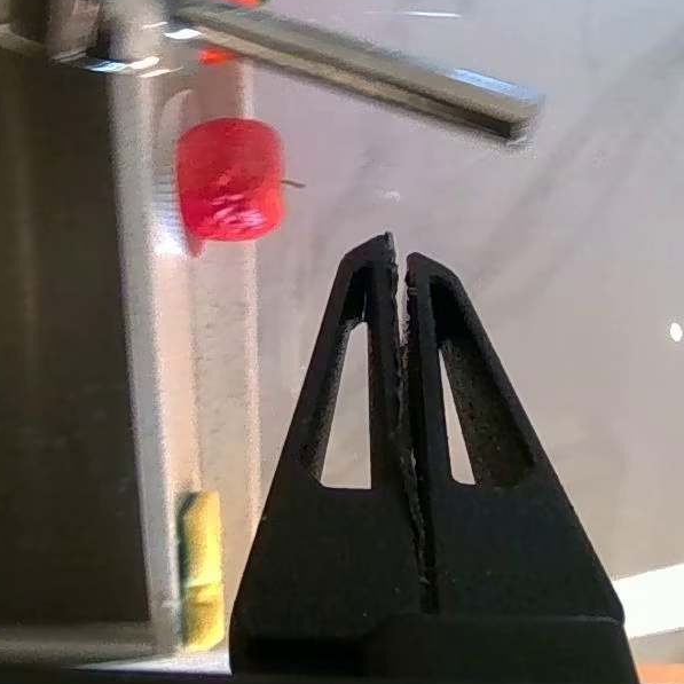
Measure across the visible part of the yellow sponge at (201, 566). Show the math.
Physical span ≈ 10.4 cm
Edges: (199, 493), (204, 648)
Apparent span = √((204 - 199)² + (648 - 493)²) = 155 px
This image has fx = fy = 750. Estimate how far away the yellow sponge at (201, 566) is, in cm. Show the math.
Distance = focal length × physical span / apparent span = 750 × 10.4 / 155 = 50.3 cm
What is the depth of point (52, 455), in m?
0.462
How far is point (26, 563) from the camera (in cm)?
47.7
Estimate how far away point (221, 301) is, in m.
0.566
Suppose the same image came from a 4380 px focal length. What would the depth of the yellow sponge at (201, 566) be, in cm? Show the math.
Distance = focal length × physical span / apparent span = 4380 × 10.4 / 155 = 293.9 cm
